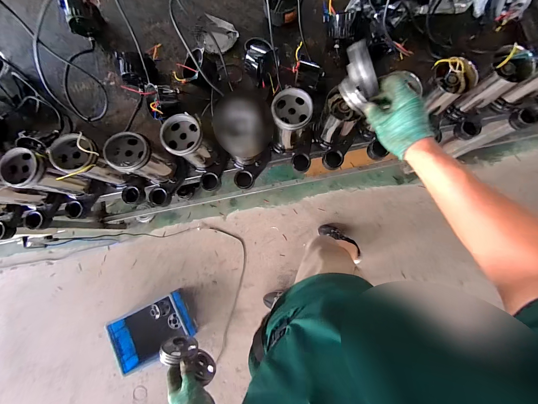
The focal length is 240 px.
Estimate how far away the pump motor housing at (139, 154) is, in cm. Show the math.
Endpoints: (103, 144), (176, 167)
Physical span ≈ 19.5 cm
Apparent span = √((176 − 103)² + (167 − 144)²) = 77 px
Depth = focal length × physical span ÷ apparent span = 240 × 19.5 ÷ 77 = 60.8 cm
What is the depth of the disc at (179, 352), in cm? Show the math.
Endpoints: (159, 359), (196, 340)
Physical span ≈ 10.4 cm
Apparent span = √((196 − 159)² + (359 − 340)²) = 42 px
Depth = focal length × physical span ÷ apparent span = 240 × 10.4 ÷ 42 = 59.4 cm
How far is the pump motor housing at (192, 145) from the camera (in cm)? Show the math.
Endpoints: (173, 115), (203, 170)
Physical span ≈ 16.1 cm
Apparent span = √((203 − 173)² + (170 − 115)²) = 63 px
Depth = focal length × physical span ÷ apparent span = 240 × 16.1 ÷ 63 = 61.3 cm
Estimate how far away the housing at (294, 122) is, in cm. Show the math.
Endpoints: (290, 87), (290, 150)
Physical span ≈ 16.0 cm
Apparent span = 150 − 87 = 63 px
Depth = focal length × physical span ÷ apparent span = 240 × 16.0 ÷ 63 = 61.0 cm
